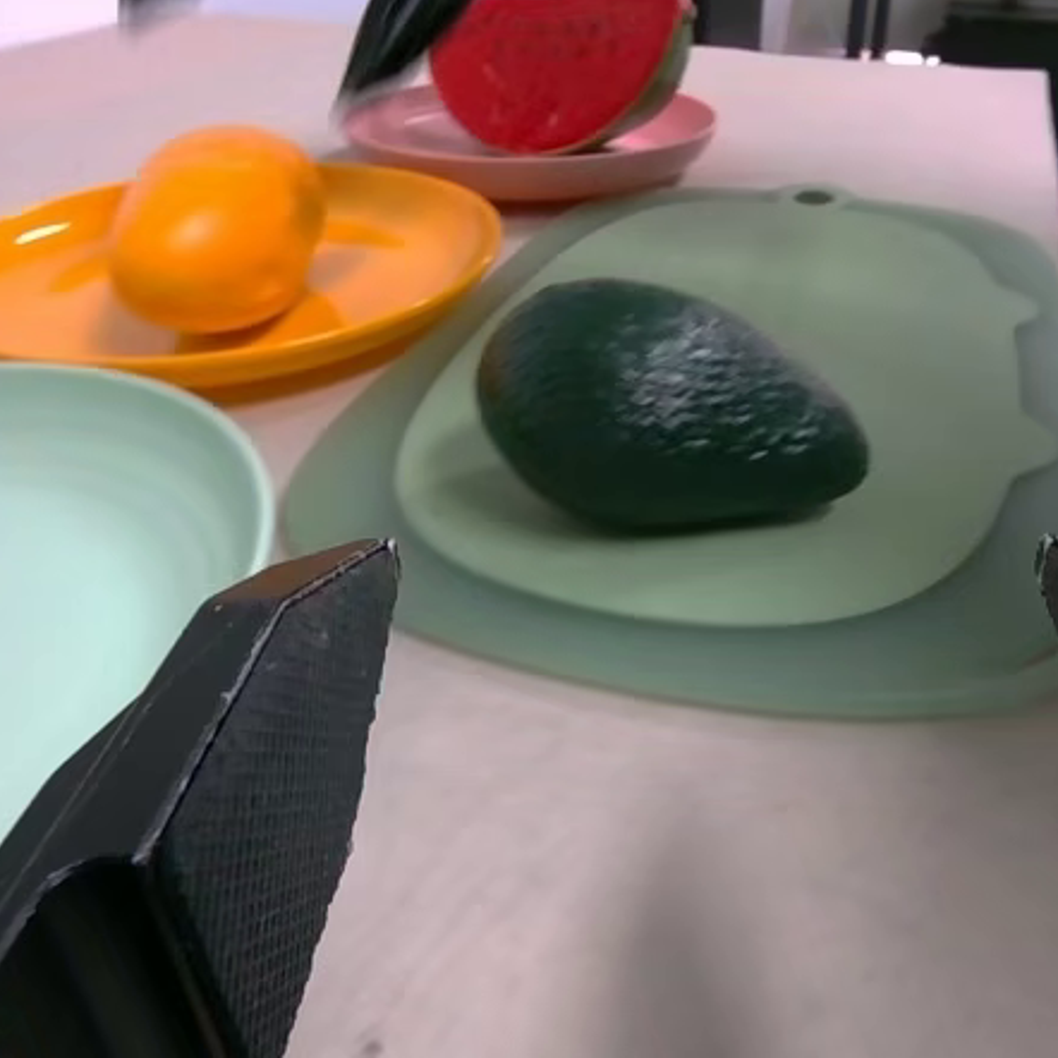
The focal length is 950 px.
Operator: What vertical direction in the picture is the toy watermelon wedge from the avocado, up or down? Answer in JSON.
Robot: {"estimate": "up"}
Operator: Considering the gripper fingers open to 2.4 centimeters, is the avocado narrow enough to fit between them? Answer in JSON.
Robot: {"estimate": false}
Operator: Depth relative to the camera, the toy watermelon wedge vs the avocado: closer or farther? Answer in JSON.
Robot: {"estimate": "farther"}
